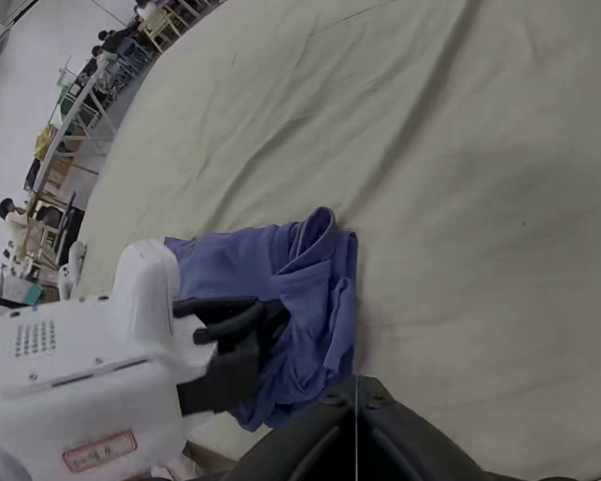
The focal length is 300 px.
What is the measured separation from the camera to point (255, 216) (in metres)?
0.336

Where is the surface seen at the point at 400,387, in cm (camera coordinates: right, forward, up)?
(6.8, 18.7, -10.6)

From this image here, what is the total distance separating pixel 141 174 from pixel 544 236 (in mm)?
763

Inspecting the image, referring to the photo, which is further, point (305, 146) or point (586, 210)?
point (305, 146)

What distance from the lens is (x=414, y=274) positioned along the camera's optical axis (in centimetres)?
21.0

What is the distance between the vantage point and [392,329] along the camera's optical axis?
20.6cm

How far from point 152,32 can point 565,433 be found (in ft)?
20.196

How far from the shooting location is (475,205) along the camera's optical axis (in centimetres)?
19.9

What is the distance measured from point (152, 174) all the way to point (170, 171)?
0.095 meters

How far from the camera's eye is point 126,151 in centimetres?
85.4

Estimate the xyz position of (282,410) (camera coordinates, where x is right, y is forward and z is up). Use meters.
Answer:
(-0.019, 0.217, -0.136)

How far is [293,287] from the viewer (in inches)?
9.13

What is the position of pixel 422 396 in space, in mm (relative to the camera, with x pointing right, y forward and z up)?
(82, 175, -109)

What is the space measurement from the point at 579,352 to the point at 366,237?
18.6 cm

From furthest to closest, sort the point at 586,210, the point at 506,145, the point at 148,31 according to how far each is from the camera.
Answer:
the point at 148,31, the point at 506,145, the point at 586,210

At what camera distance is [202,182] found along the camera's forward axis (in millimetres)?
443

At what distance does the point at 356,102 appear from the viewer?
309 mm

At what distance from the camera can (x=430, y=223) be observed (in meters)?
0.216

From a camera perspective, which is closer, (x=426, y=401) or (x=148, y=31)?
(x=426, y=401)

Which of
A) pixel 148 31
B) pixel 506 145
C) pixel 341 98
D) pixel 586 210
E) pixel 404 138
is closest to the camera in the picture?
pixel 586 210

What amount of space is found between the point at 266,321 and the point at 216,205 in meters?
0.225

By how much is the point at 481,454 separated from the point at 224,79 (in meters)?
0.699

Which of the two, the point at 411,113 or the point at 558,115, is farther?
the point at 411,113
